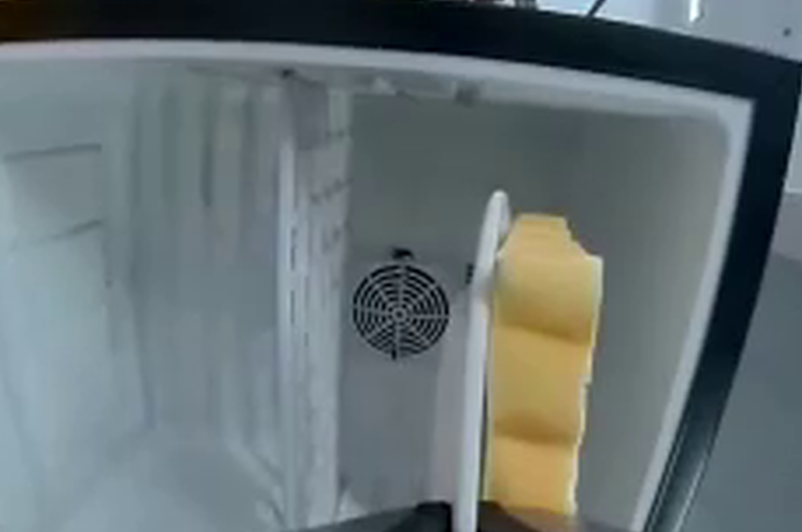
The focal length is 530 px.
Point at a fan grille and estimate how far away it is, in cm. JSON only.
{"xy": [404, 309], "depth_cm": 41.8}
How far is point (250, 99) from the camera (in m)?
0.387
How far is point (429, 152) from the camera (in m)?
0.398
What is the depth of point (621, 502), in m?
0.259
